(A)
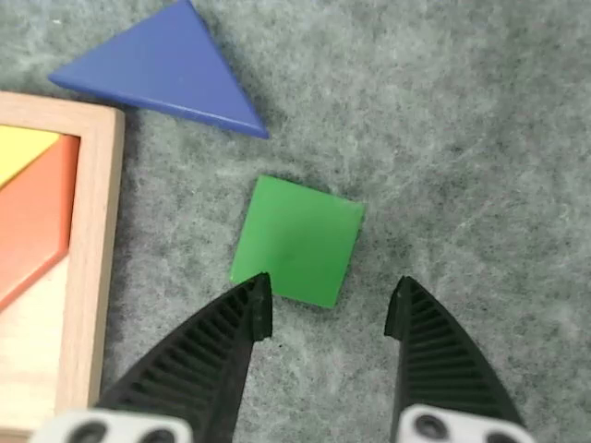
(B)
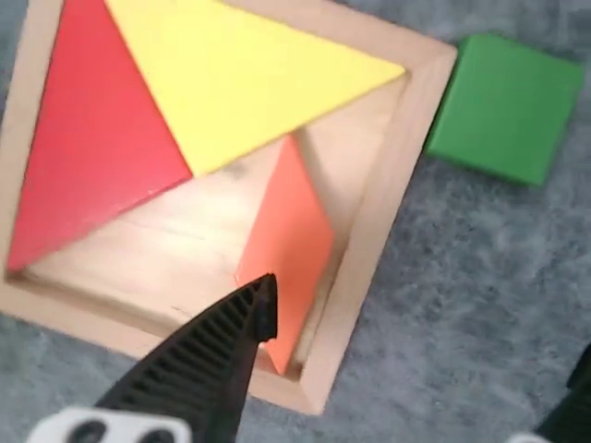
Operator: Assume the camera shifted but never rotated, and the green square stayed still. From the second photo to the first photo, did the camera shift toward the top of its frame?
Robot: yes
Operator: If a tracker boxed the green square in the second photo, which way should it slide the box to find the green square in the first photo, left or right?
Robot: left
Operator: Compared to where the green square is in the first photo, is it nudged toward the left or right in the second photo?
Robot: right
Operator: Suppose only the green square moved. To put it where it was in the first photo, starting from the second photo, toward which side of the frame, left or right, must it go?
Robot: left
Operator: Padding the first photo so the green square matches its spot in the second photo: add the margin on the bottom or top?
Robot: bottom
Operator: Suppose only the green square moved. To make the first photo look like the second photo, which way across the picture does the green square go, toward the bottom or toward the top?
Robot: toward the top
